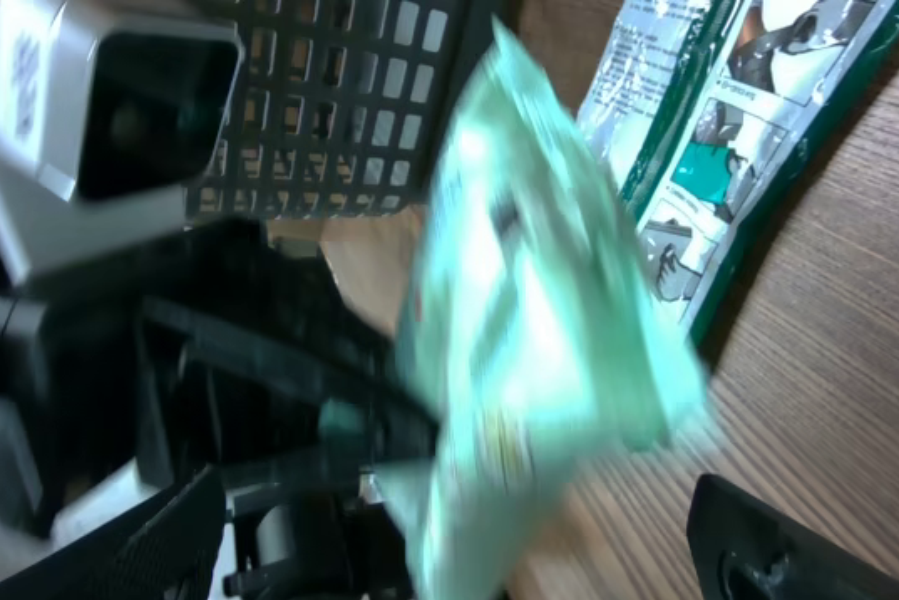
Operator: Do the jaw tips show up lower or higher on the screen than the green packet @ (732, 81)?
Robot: lower
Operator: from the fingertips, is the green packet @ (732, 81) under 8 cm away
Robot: no
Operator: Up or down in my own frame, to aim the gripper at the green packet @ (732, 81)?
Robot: up
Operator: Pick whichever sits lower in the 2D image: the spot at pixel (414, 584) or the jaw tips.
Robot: the spot at pixel (414, 584)
